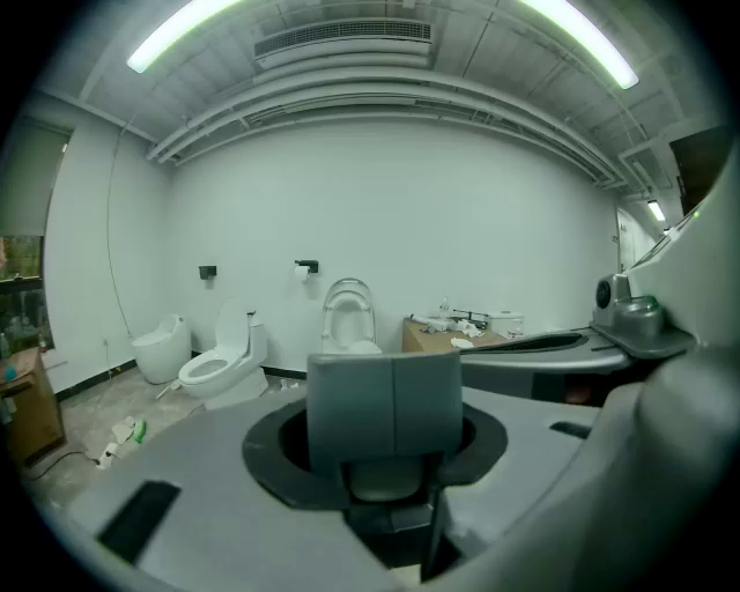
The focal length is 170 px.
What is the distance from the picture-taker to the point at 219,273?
1436 millimetres

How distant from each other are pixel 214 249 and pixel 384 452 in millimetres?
2179

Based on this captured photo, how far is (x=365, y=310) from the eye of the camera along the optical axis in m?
1.15

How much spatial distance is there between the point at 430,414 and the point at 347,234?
1439mm

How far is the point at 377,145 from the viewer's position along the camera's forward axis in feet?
4.16

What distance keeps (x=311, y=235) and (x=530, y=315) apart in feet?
7.12

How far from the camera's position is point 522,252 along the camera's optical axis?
1.31 meters

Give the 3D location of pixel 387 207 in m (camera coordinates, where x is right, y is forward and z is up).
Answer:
(0.129, 1.338, 0.712)

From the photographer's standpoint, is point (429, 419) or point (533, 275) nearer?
point (429, 419)

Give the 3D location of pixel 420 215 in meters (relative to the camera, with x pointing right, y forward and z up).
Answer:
(0.393, 1.332, 0.646)

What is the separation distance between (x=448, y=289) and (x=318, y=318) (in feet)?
3.69

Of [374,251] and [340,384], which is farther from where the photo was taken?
[374,251]

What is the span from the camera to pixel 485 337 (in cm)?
103.6

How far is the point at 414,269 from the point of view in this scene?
138.5 centimetres

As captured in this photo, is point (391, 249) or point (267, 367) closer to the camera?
point (391, 249)

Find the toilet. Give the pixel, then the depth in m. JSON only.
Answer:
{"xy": [347, 327], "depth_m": 1.203}

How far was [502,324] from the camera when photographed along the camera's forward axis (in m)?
1.18

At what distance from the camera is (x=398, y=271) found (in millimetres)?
1395
